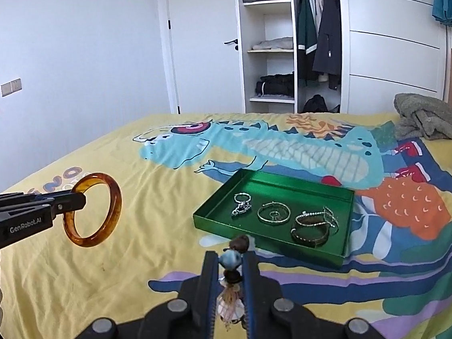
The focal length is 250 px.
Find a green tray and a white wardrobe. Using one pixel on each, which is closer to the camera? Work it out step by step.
Green tray: at (266, 187), depth ≈ 61.2 cm
White wardrobe: at (393, 40), depth ≈ 105.2 cm
Depths: 61.2 < 105.2
Answer: green tray
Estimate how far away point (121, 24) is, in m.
1.77
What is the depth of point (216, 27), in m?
2.00
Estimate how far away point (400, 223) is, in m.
0.41
